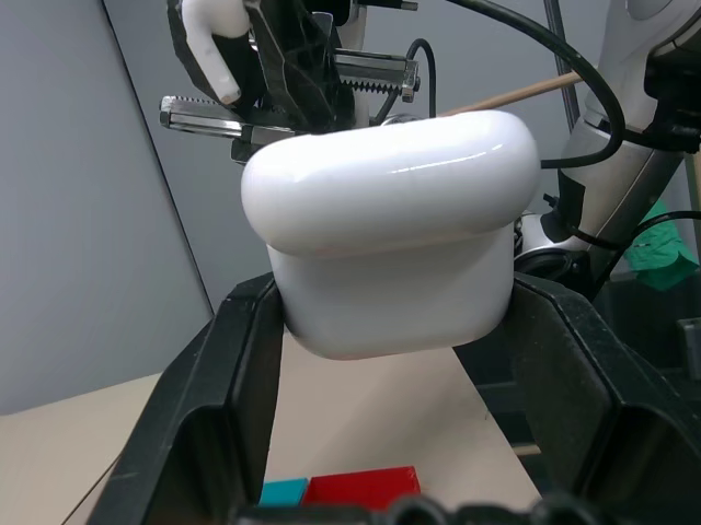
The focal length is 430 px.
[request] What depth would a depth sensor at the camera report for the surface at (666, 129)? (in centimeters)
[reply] 25.9
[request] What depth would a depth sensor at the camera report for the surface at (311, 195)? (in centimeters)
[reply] 6.8
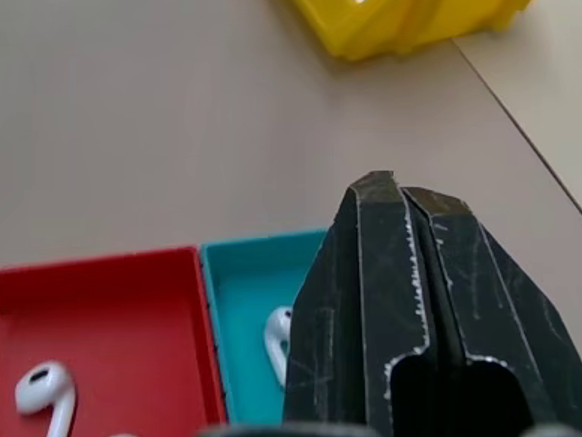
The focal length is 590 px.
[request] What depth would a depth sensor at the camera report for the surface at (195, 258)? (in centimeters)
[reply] 22.9
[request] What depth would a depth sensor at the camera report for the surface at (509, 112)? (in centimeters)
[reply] 35.2
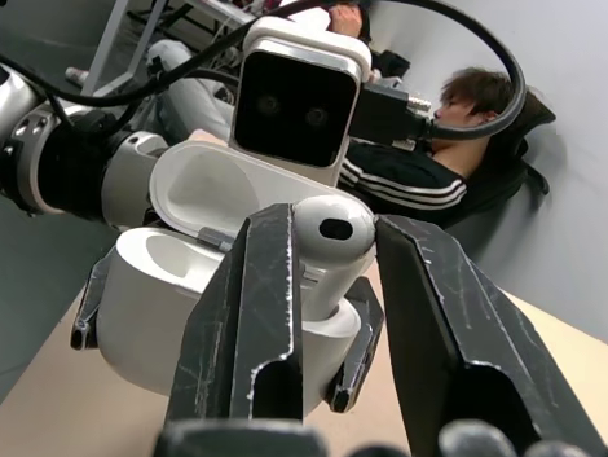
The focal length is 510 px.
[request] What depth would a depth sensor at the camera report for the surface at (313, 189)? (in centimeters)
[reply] 17.3
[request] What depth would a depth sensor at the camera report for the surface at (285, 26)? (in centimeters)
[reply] 17.4
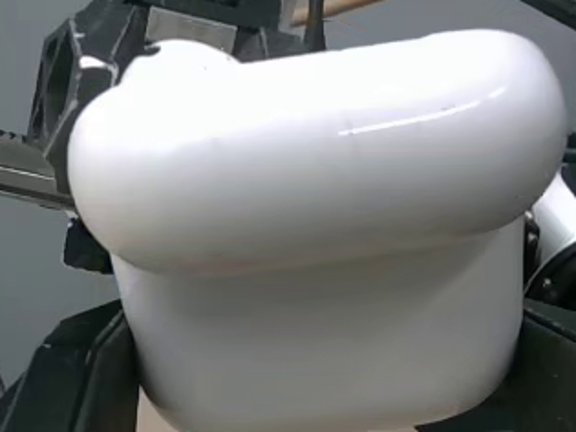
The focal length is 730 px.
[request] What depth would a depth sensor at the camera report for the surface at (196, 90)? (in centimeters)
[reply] 7.2
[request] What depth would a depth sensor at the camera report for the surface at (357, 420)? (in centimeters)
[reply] 9.1
